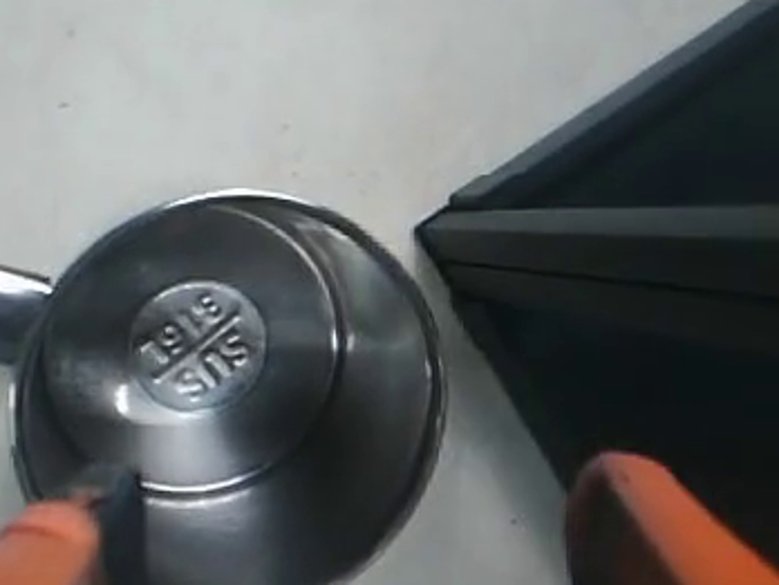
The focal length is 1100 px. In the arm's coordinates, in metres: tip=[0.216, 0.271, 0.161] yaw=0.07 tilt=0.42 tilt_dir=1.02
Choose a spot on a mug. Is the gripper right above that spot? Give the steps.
Mug: pixel (229, 395)
Spot straight below the gripper: (203, 357)
Gap right in the image ~ 0.007 m
Gap up in the image ~ -0.010 m
Image right, in the arm's axes = (cos(yaw), sin(yaw)) = (cos(0.07), sin(0.07)) = (0.998, 0.070)
Image up, in the arm's axes = (-sin(yaw), cos(yaw)) = (-0.070, 0.998)
Move = gap right * image right + gap up * image up = 0.007 * (0.998, 0.070) + (-0.010) * (-0.070, 0.998) = (0.008, -0.009) m
Goal = tip + move = (0.216, 0.271) + (0.008, -0.009) = (0.224, 0.262) m
Distance to move = sqrt(0.008**2 + (-0.009)**2) = 0.012 m
Lined up (within 0.02 m)? 0.012 < 0.02, so yes
